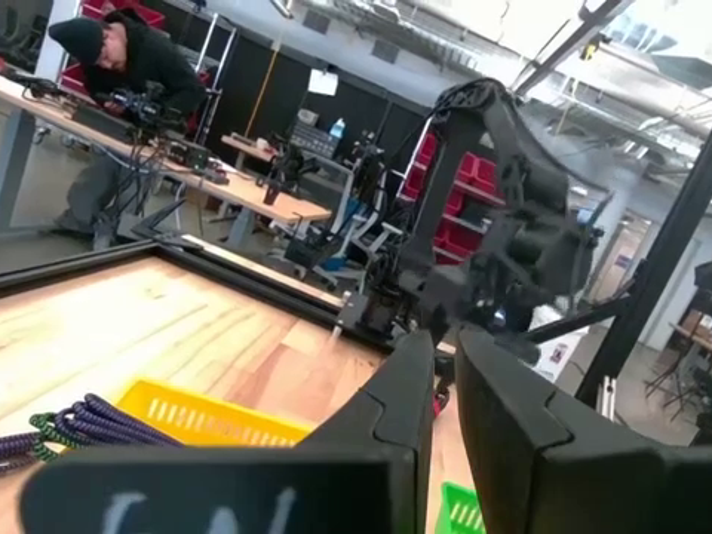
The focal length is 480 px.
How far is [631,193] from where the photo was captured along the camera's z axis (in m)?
4.274

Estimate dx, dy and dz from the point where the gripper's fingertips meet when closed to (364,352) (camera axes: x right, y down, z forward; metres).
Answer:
(-0.006, 0.113, 0.644)

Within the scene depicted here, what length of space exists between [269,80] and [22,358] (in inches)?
171.30

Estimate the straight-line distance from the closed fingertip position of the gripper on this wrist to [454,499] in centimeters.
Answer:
31.9

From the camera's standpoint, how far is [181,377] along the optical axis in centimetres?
50.3

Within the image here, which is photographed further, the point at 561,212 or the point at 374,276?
the point at 374,276

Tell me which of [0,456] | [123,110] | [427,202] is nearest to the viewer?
[0,456]

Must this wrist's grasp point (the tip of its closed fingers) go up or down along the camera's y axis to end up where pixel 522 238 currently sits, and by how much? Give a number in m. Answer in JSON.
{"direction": "up", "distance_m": 0.050}

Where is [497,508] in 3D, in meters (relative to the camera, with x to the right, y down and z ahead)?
(0.023, 0.038, 0.074)

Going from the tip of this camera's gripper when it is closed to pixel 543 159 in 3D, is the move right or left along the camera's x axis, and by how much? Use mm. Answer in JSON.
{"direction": "right", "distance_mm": 196}

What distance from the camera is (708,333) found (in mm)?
3647

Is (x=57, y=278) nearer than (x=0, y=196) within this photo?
Yes

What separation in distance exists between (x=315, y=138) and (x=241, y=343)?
3.872 m

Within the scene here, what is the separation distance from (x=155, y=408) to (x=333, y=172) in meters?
3.382

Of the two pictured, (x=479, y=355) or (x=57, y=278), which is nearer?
(x=479, y=355)

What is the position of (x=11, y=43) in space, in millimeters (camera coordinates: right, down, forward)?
(-2628, -1713, 3945)

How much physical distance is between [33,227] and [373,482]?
3.460 metres

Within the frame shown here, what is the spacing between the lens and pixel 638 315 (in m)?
0.722

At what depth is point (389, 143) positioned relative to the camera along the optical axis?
4.335 metres

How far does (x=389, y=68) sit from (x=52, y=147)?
2958mm

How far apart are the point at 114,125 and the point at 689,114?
448.6cm

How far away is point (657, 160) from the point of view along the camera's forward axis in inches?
166.55

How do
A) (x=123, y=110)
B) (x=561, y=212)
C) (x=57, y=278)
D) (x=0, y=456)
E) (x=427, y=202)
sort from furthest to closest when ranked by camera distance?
(x=123, y=110), (x=427, y=202), (x=57, y=278), (x=561, y=212), (x=0, y=456)

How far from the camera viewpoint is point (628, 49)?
12.704ft

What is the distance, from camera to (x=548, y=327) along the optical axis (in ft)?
2.439

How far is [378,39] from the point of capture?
185.57 inches

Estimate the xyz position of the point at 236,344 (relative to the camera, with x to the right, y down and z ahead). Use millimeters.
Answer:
(-147, 97, 615)
